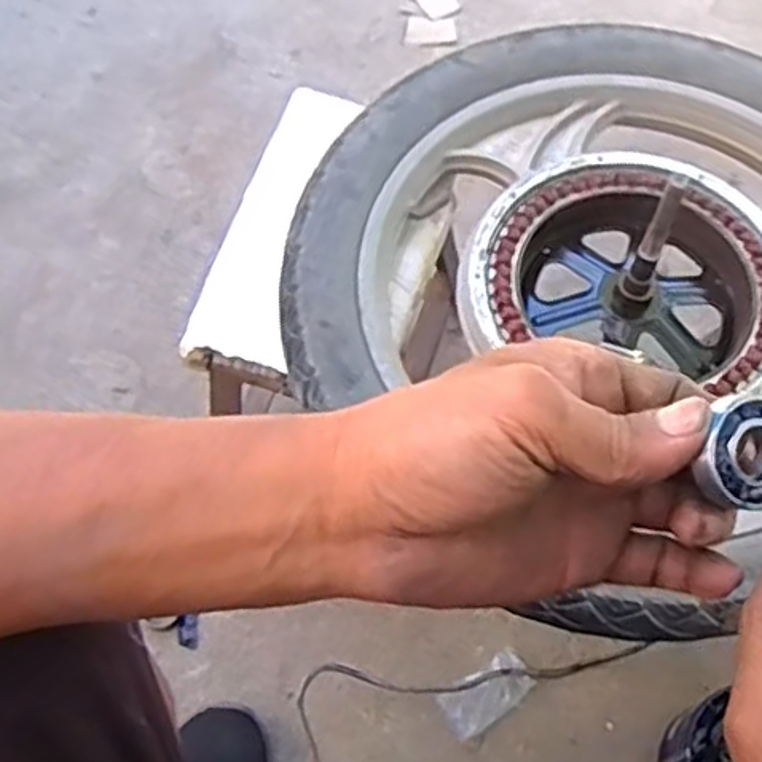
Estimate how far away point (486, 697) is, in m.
0.775
